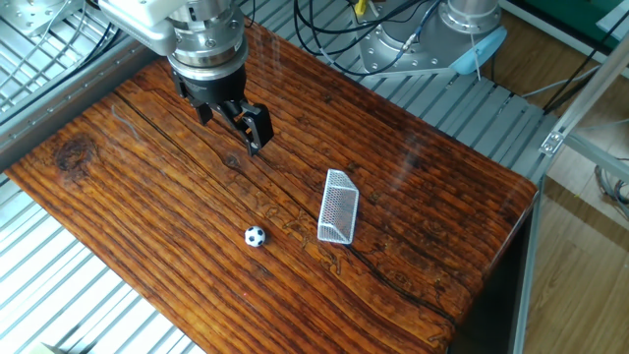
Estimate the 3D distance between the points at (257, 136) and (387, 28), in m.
0.558
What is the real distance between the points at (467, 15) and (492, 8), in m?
0.043
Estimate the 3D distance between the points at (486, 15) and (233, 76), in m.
0.518
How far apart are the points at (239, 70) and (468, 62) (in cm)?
52.5
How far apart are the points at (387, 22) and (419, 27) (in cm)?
9.1
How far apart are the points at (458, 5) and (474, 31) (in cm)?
6.0
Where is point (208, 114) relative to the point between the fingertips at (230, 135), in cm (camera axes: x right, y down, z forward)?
-3.2, -3.0, 0.7
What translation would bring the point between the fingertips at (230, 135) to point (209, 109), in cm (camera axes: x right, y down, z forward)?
-3.0, -3.7, 0.2
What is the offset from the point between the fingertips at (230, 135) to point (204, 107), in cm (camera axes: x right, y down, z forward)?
-3.4, -3.8, -1.0
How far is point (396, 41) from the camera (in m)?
0.998
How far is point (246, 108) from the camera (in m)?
0.546
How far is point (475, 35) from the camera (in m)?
0.833
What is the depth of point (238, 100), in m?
0.547
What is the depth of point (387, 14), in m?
0.968
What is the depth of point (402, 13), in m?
0.930
